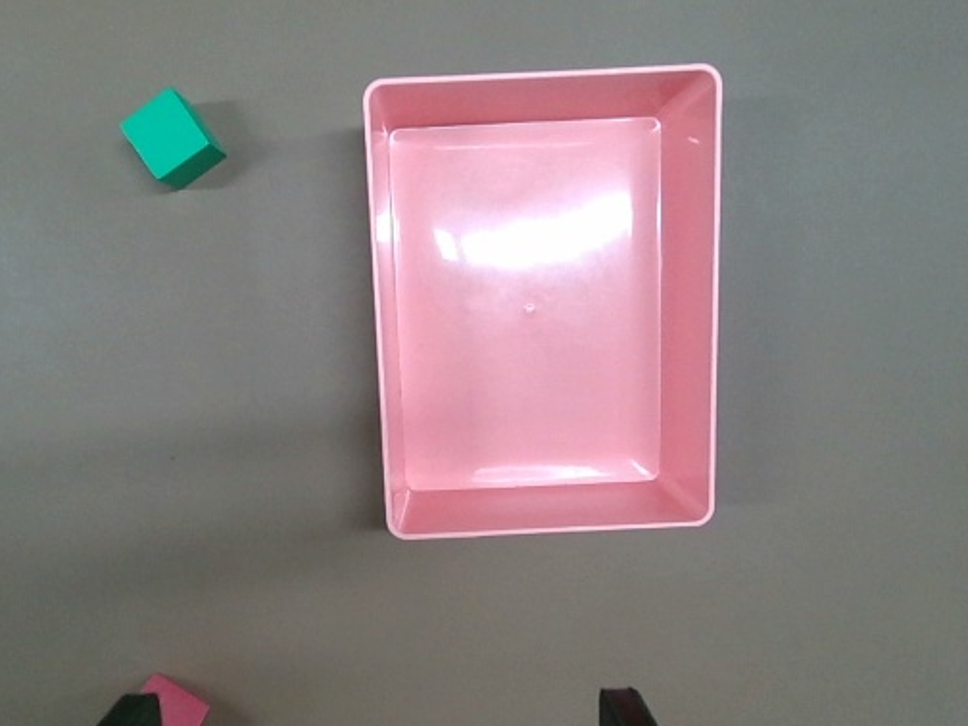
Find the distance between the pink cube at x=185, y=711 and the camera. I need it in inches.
25.7 inches.
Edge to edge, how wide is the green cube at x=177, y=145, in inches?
2.0 inches.
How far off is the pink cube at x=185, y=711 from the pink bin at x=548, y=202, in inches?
21.0 inches.
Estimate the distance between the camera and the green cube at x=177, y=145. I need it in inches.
21.6 inches.
